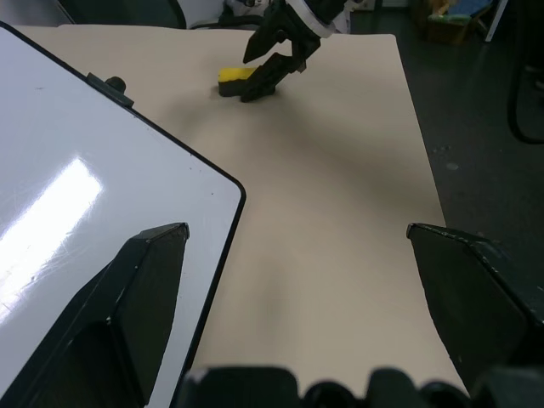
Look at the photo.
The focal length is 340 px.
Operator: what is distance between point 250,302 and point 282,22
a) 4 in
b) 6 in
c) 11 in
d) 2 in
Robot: c
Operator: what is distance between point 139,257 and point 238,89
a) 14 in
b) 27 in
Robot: a
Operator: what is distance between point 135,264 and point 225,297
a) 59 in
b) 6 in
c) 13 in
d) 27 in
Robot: b
